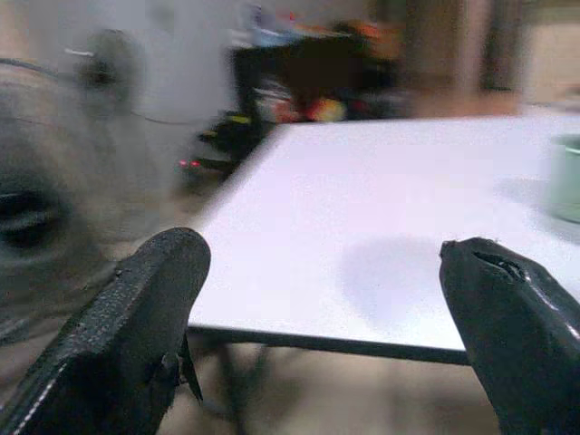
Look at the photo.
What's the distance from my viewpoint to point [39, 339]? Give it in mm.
646 mm
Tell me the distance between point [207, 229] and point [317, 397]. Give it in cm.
58.0 cm
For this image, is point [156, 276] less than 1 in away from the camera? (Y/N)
N
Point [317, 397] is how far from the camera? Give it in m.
0.869 m
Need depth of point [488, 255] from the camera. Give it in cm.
8.2 cm
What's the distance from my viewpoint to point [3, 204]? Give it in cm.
53.3 cm
